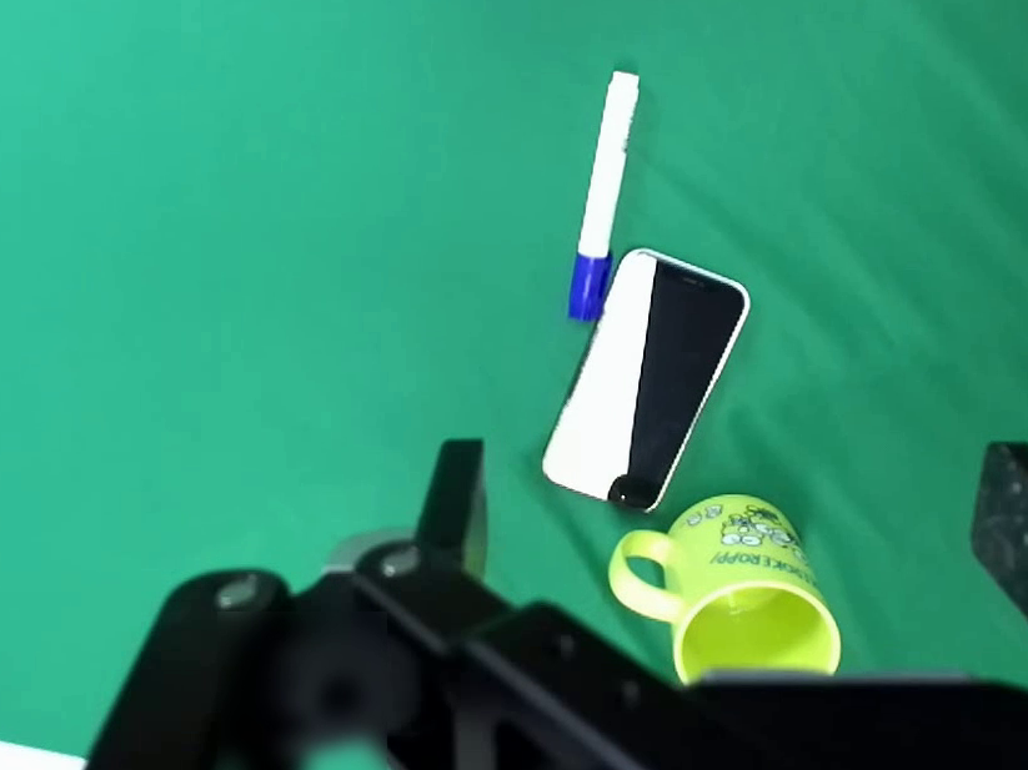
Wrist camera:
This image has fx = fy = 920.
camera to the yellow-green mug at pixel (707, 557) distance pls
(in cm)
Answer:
about 50.0 cm
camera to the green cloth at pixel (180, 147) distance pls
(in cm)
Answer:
about 48.6 cm
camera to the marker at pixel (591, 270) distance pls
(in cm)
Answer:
about 49.6 cm
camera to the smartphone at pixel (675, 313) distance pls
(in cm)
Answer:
about 50.8 cm
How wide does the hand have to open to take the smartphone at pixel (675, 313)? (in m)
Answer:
about 0.073 m
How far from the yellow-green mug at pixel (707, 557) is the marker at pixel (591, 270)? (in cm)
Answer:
about 16.9 cm
